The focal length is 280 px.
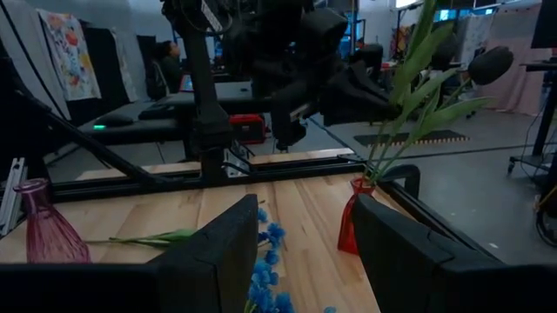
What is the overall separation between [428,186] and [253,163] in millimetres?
2082

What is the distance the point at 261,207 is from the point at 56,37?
4456 mm

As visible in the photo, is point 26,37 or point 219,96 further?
point 26,37

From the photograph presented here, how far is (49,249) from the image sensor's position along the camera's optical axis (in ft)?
1.177

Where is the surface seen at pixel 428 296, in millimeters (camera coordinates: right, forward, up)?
(32, 60, -30)

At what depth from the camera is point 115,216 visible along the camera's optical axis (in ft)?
1.752

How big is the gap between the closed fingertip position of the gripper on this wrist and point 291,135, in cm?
19.8

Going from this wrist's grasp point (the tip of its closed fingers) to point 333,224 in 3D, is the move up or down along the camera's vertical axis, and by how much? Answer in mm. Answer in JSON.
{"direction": "down", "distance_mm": 98}

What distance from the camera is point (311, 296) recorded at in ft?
1.142

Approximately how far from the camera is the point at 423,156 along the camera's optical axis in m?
2.967

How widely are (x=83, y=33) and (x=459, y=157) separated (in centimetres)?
519.2

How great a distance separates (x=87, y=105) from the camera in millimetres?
3932

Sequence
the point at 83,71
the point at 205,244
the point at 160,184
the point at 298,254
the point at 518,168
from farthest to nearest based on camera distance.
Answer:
the point at 83,71 > the point at 518,168 > the point at 160,184 > the point at 298,254 > the point at 205,244

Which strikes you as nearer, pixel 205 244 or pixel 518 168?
pixel 205 244

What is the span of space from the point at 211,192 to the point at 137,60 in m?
5.366

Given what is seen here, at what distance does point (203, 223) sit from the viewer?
507 millimetres

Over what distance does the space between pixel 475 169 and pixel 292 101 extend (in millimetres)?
2939

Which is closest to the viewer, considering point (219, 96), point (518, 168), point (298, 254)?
point (298, 254)

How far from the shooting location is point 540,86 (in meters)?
3.884

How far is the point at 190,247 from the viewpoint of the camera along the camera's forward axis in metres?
0.064

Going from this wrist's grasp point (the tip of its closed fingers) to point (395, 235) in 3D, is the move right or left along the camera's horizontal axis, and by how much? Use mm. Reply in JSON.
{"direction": "right", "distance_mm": 19}

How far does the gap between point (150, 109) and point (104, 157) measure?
535mm

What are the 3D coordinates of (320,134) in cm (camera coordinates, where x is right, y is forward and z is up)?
(53.4, 383.7, 32.2)

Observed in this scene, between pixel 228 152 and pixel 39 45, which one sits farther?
pixel 39 45

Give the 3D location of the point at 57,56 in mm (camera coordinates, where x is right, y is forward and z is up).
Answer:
(-2847, 3535, 1284)

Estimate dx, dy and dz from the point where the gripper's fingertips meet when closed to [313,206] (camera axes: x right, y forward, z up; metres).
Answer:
(0.053, 0.442, -0.076)

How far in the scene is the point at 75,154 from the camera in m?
3.453
